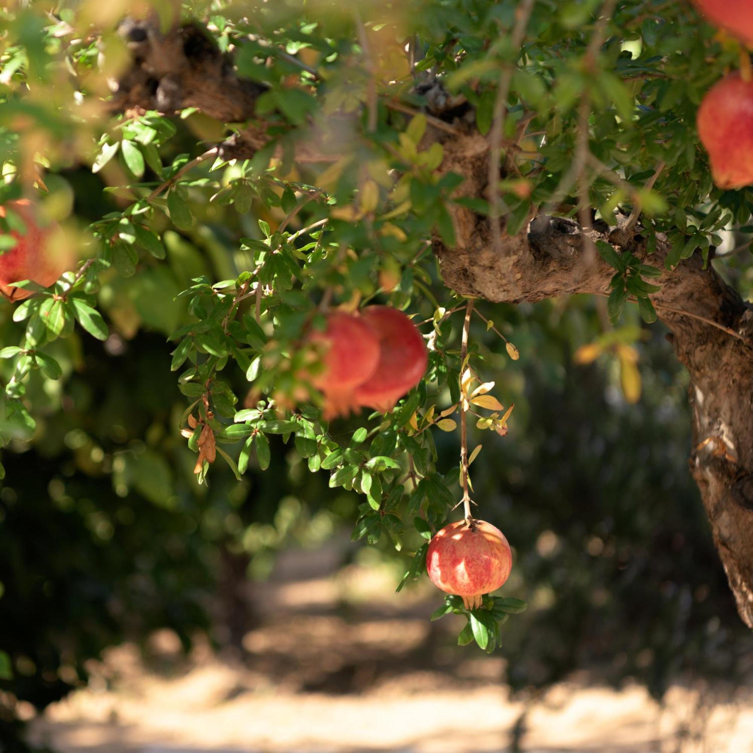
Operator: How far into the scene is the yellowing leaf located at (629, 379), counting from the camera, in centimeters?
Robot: roughly 105.0 cm
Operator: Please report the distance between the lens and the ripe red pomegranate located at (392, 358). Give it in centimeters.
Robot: roughly 117.6 cm
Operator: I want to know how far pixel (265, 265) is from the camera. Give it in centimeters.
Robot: roughly 158.2 cm
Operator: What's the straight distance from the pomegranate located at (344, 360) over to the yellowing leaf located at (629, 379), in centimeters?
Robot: roughly 22.6 cm
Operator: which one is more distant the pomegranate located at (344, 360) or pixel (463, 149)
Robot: pixel (463, 149)
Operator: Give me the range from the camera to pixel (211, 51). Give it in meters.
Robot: roughly 1.300 m
